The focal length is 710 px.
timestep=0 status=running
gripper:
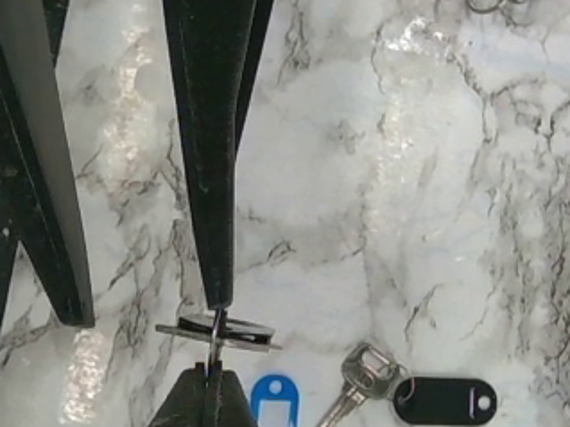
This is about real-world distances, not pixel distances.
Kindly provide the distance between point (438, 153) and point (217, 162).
Looks like 23.8 centimeters.
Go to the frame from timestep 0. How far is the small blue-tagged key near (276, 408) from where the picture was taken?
I'd say 32.0 centimeters.
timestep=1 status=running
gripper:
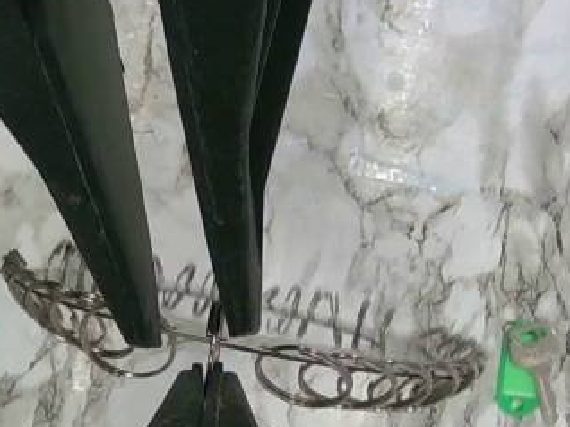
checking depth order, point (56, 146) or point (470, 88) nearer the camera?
It looks like point (56, 146) is nearer.
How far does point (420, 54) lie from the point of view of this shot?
I'd say 36.7 centimeters.
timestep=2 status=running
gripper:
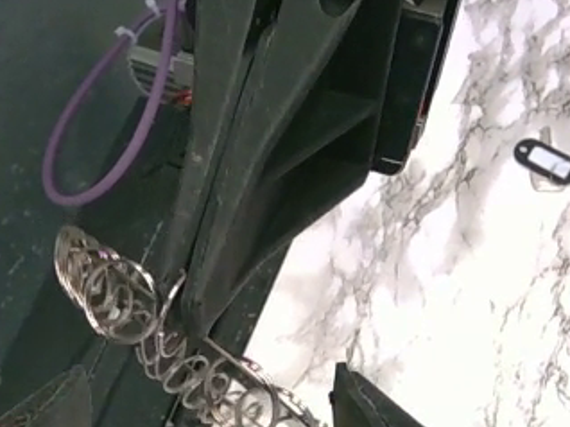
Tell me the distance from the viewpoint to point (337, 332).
About 48.1 centimeters.
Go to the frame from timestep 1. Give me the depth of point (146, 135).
The camera is 36.6 centimeters from point (146, 135).
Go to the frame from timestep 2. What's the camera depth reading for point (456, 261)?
Around 50.1 centimeters.
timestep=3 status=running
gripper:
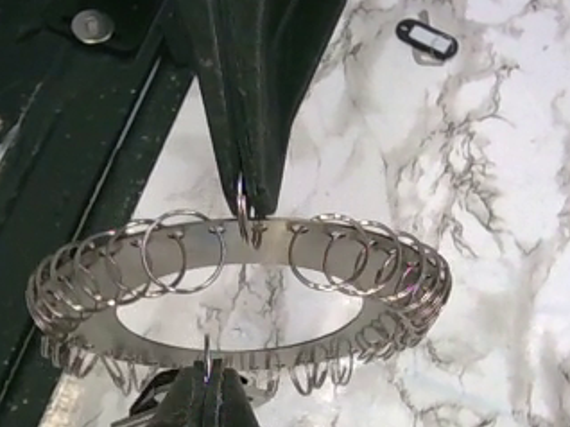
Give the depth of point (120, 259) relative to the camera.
Its depth is about 19.4 centimeters.
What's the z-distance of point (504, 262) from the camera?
46.8 centimeters, roughly.
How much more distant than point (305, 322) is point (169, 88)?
Point (169, 88) is farther by 7.5 centimeters.
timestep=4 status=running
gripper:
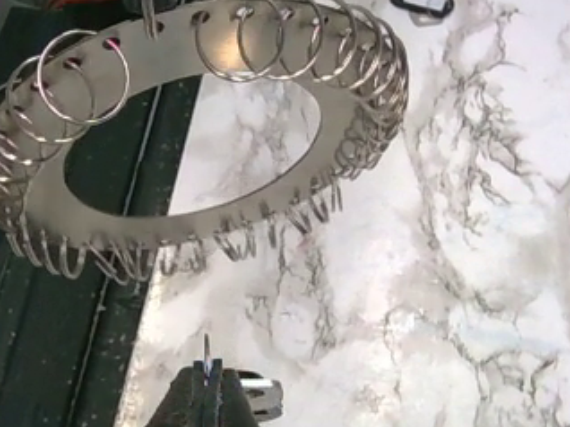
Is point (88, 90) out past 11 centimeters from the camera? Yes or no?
yes
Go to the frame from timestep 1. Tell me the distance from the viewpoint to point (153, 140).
Roughly 36.6 centimeters from the viewpoint.
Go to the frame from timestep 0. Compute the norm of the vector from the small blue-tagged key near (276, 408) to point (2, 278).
About 14.6 centimeters.
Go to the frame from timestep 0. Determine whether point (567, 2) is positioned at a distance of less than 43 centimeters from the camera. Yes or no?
yes
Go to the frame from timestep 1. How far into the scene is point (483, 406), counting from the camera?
Around 36.0 centimeters.
